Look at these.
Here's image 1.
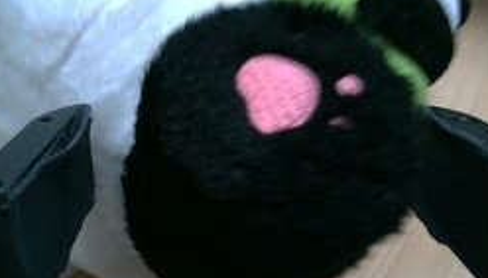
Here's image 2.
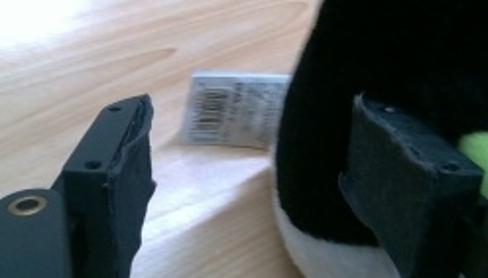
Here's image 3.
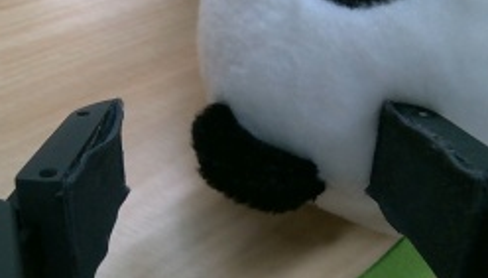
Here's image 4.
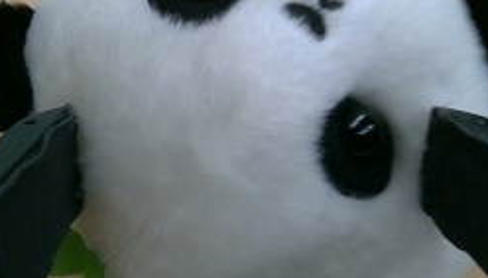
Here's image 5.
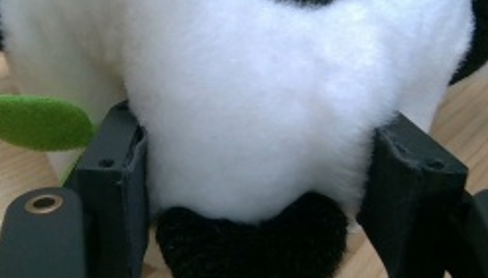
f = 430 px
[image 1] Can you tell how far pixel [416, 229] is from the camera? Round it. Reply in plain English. Relative to the camera, pixel [416, 229] sits at a depth of 8 inches.
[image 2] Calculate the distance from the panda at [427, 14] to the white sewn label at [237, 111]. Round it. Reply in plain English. The distance from the panda at [427, 14] to the white sewn label at [237, 111] is 4 inches.
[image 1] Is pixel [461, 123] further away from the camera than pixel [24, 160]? Yes.
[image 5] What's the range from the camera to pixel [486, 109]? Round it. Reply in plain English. Relative to the camera, pixel [486, 109] sits at a depth of 10 inches.
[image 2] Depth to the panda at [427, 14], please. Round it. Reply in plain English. Seen from the camera, the panda at [427, 14] lies at a depth of 4 inches.
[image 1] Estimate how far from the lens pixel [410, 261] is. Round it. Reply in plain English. The z-distance from the camera to pixel [410, 261] is 8 inches.
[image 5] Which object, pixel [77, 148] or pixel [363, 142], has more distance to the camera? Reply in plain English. Checking pixel [77, 148] against pixel [363, 142], the farther from the camera turns out to be pixel [77, 148].
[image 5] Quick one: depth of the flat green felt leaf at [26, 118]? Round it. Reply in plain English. Judging by eye, the flat green felt leaf at [26, 118] is 4 inches from the camera.
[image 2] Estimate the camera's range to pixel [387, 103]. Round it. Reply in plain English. Pixel [387, 103] sits 4 inches from the camera.
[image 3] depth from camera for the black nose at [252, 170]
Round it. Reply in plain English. The black nose at [252, 170] is at a depth of 4 inches.
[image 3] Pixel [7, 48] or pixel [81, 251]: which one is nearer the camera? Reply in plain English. Comparing pixel [7, 48] and pixel [81, 251], the smaller distance from the camera belongs to pixel [81, 251].
